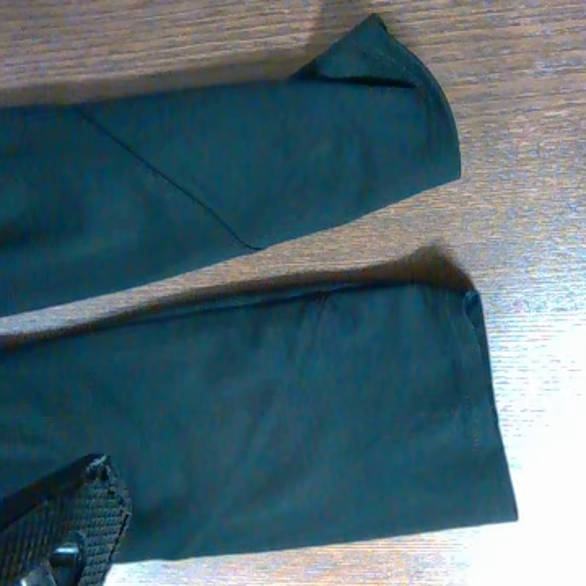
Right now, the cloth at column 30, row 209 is 8.5 in from the gripper tips.
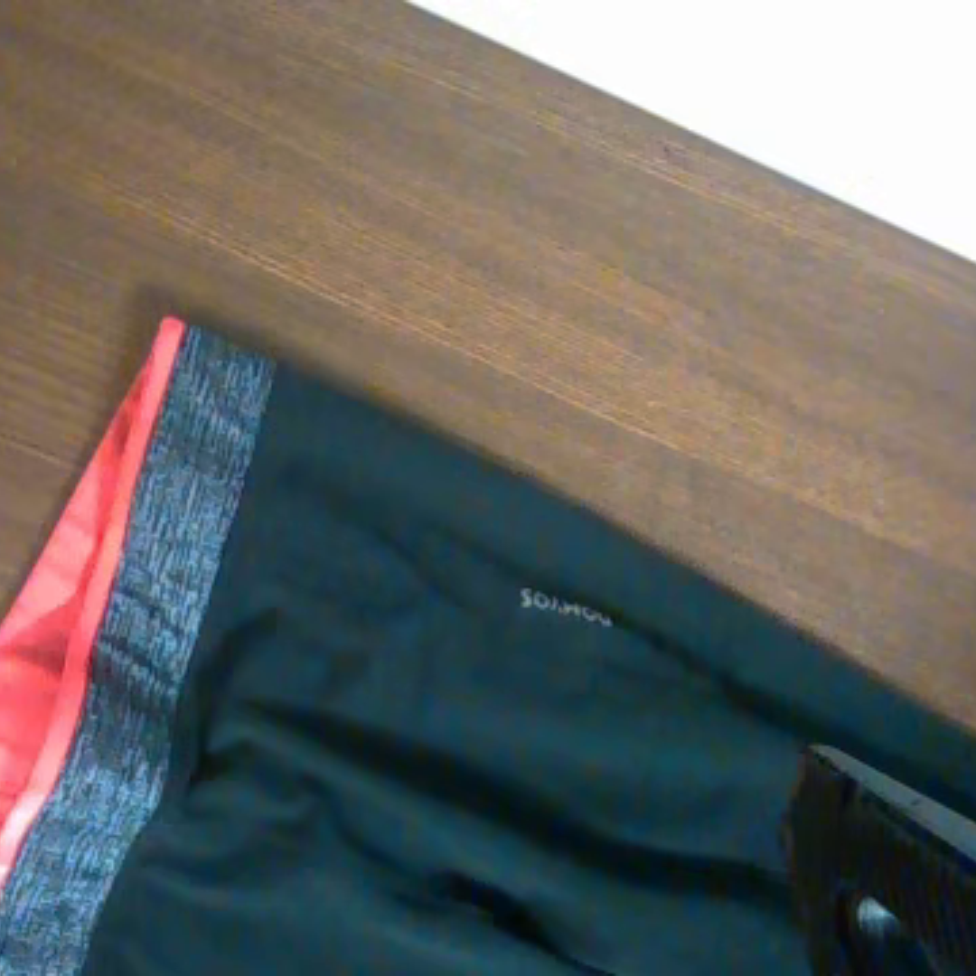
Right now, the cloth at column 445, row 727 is 9.8 in from the gripper tips.
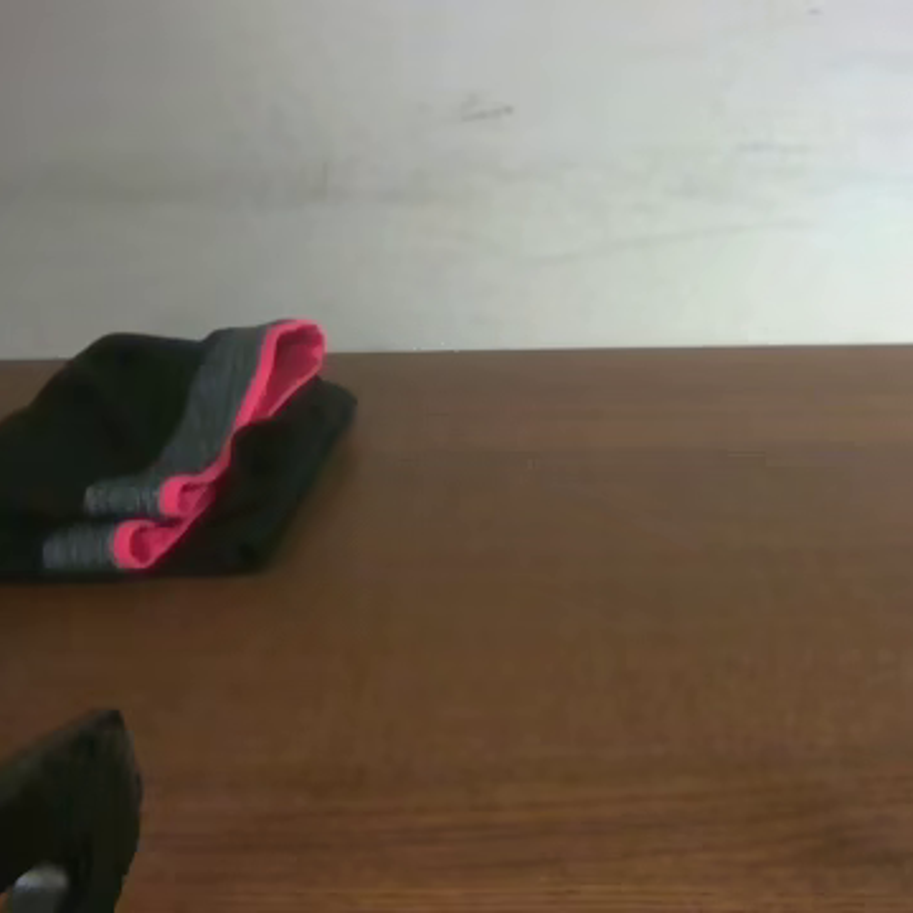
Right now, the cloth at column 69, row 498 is 14.9 in from the gripper tips.
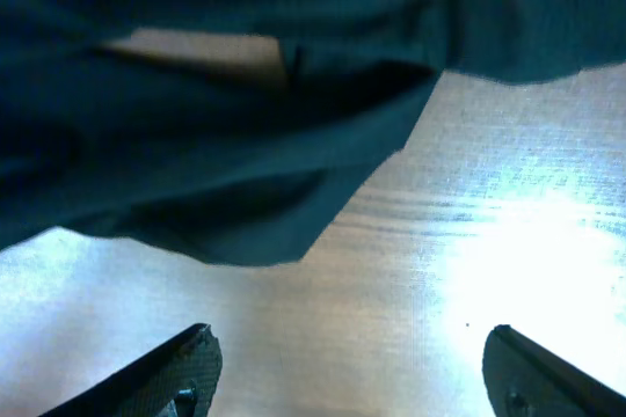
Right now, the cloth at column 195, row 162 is 5.8 in from the gripper tips.
